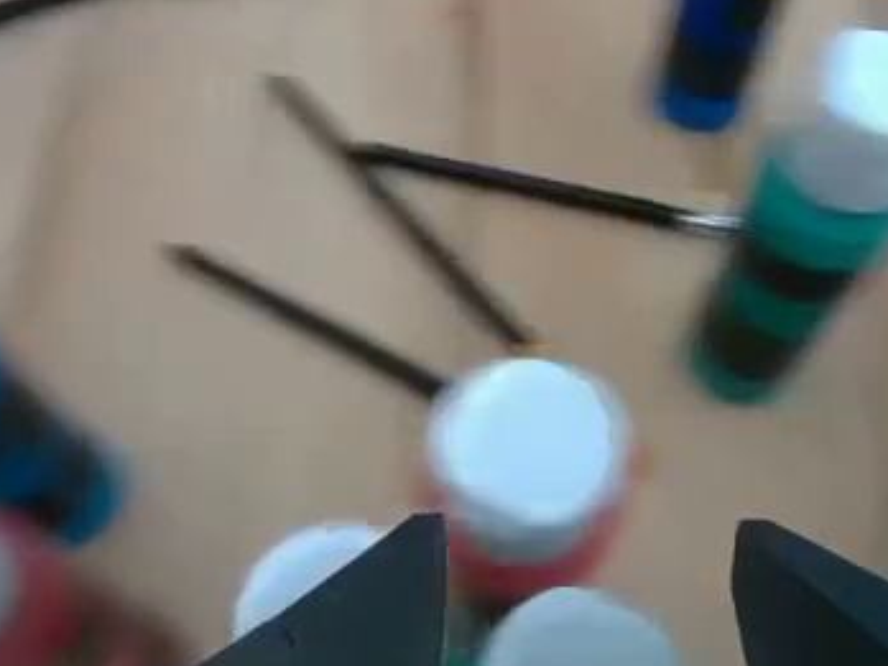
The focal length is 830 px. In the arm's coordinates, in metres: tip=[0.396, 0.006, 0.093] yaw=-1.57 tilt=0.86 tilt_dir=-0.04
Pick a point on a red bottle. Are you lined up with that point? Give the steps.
Red bottle: at (529, 481)
Where the gripper would land, going straight down: (604, 600)
Error right in the image ≈ -0.010 m
Error up in the image ≈ 0.017 m
Image right, in the arm's axes = (cos(yaw), sin(yaw)) = (cos(-1.57), sin(-1.57)) = (0.001, -1.000)
Image up, in the arm's axes = (-sin(yaw), cos(yaw)) = (1.000, 0.001)
Move = error right × image right + error up × image up = -0.010 × (0.001, -1.000) + 0.017 × (1.000, 0.001) = (0.017, 0.010) m
Target = tip + move = (0.396, 0.006) + (0.017, 0.010) = (0.413, 0.016) m
Length of the move = √(0.017² + 0.010²) = 0.01972 m
Lined up (within 0.02 m)? 0.01972 < 0.02, so yes
